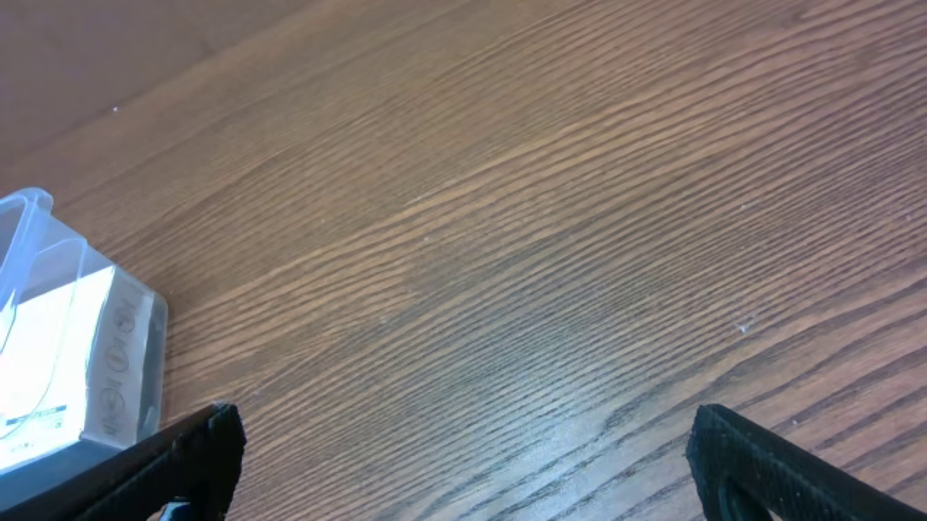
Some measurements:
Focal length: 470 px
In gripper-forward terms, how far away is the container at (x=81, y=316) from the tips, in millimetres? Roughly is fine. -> Around 151 mm.
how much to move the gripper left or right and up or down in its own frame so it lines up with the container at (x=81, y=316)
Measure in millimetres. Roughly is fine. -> 213 mm to the left, 67 mm down.
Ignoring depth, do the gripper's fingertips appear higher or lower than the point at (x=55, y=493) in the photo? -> Higher.
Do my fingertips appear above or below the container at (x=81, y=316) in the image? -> Below.
